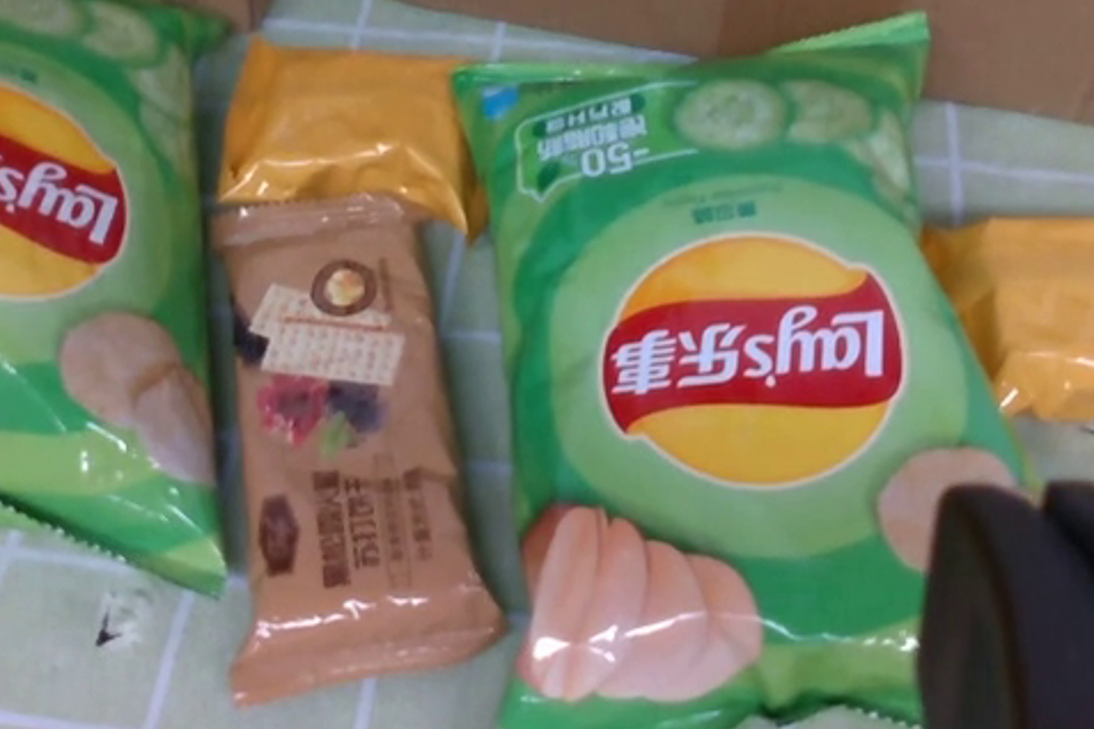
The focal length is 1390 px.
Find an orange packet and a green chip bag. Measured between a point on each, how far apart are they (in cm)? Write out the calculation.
Orange packet: pixel (1085, 310), depth ≈ 35.9 cm
Green chip bag: pixel (753, 402), depth ≈ 31.0 cm
Offset across the image ≈ 9.6 cm
Depth offset = 35.9 − 31.0 = 4.9 cm
Straight-line distance = √(offset across the image² + depth offset²) = √(9.6² + 4.9²) = 10.8 cm
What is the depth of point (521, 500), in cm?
32.4
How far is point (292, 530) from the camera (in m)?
0.332
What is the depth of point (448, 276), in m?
0.401
